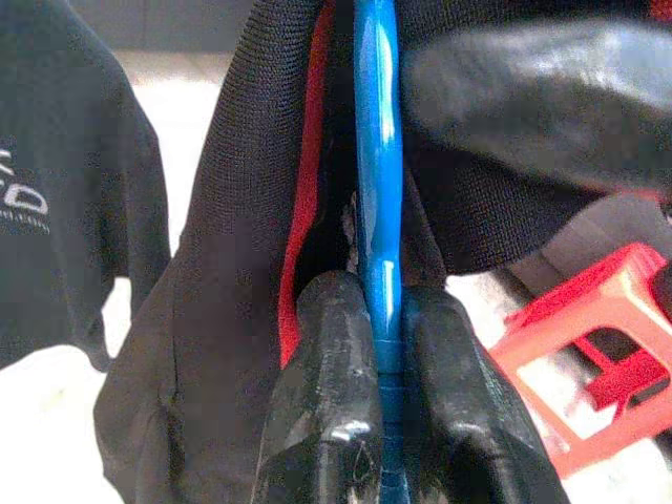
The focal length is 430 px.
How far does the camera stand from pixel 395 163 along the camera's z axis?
0.269 ft

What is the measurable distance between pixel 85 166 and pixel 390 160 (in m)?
0.347

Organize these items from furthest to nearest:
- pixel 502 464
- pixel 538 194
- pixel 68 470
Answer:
1. pixel 68 470
2. pixel 538 194
3. pixel 502 464

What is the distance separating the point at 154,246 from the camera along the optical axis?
0.410 metres

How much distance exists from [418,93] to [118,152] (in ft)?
1.063

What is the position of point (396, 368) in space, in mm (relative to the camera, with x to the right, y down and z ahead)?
(10, 21, 78)

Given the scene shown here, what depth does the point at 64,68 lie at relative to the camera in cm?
28.8

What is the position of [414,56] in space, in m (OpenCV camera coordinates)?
(0.015, -0.040, 0.086)

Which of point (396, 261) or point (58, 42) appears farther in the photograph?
point (58, 42)

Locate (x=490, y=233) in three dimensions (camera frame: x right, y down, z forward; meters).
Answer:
(0.037, -0.005, 0.103)

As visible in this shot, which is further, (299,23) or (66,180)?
(66,180)

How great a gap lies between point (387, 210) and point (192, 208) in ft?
0.183

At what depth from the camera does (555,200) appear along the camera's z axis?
0.100 metres

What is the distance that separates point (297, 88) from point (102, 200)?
344 mm

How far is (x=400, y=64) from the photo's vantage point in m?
0.085

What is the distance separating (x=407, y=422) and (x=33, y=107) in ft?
1.158

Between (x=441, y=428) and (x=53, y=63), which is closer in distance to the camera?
(x=441, y=428)

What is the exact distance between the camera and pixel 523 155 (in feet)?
0.289

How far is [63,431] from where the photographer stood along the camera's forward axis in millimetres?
712

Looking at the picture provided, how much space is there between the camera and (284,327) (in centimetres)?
12.0

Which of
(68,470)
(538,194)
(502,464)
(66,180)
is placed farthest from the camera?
(68,470)

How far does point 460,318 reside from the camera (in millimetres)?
75

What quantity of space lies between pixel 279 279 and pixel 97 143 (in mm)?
296
